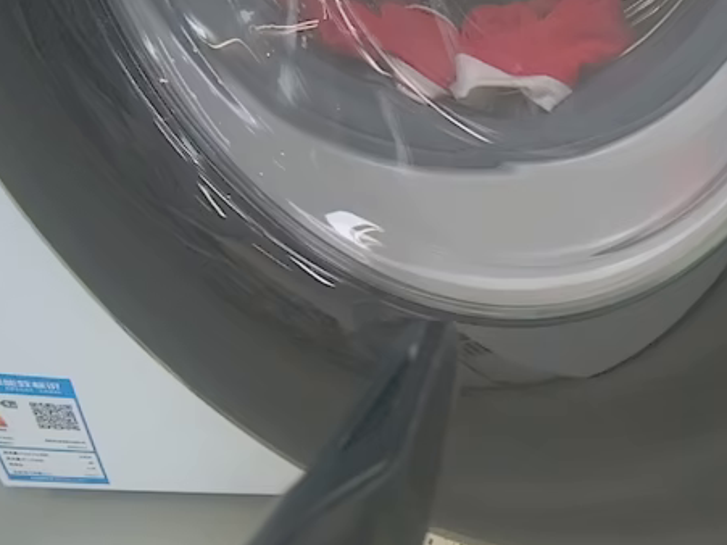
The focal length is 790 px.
Which object has the greater depth, the spot at pixel [373, 81] or the spot at pixel [28, 421]? spot at pixel [28, 421]
How far is the spot at pixel [698, 41] from where the picture was taken? Answer in mm. 378
Tell me which of the spot at pixel [250, 482] and the spot at pixel [513, 50] is more distant from the lens. spot at pixel [250, 482]
I'm trying to figure out how much farther back the spot at pixel [149, 470] is than the spot at pixel [423, 108]. Any idea? Answer in mm. 167
